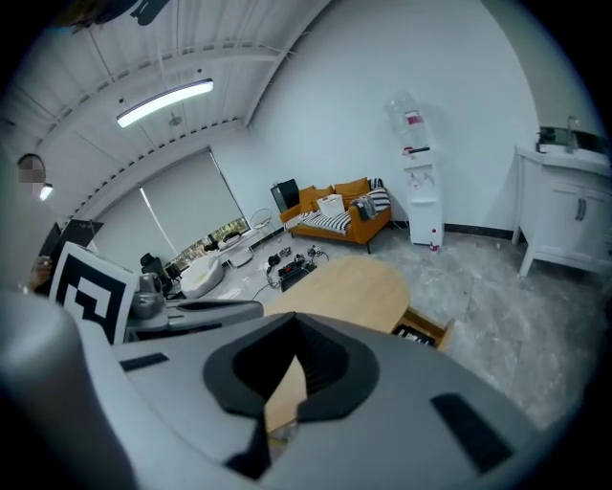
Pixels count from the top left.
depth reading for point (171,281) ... 240 centimeters.
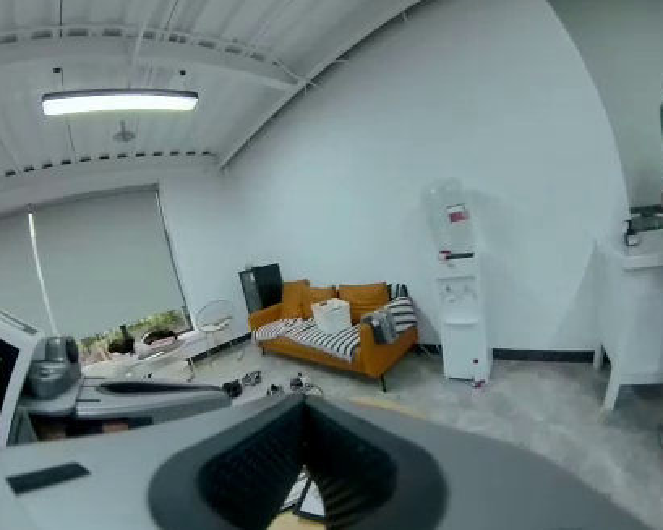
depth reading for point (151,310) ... 272 centimeters.
